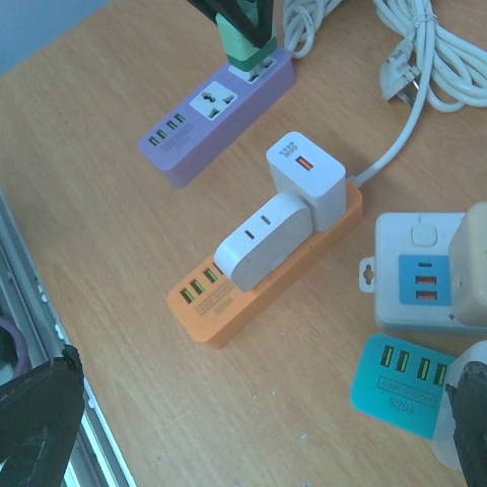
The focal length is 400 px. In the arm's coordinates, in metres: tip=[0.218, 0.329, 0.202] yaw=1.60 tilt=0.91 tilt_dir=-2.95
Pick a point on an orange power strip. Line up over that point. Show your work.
Orange power strip: pixel (210, 306)
Going straight down, the gripper lands at: (327, 413)
Error right in the picture: about -0.075 m
Error up in the picture: about 0.068 m
Picture right, in the arm's axes = (cos(yaw), sin(yaw)) = (cos(1.60), sin(1.60)) = (-0.029, 1.000)
Picture up, in the arm's axes = (-sin(yaw), cos(yaw)) = (-1.000, -0.029)
Move = error right * picture right + error up * picture up = -0.075 * (-0.029, 1.000) + 0.068 * (-1.000, -0.029) = (-0.066, -0.077) m
New position = tip + move = (0.218, 0.329) + (-0.066, -0.077) = (0.152, 0.252) m
Distance to move = sqrt((-0.066)^2 + (-0.077)^2) = 0.101 m
Lined up already (within 0.02 m)? 0.101 >= 0.02, so no
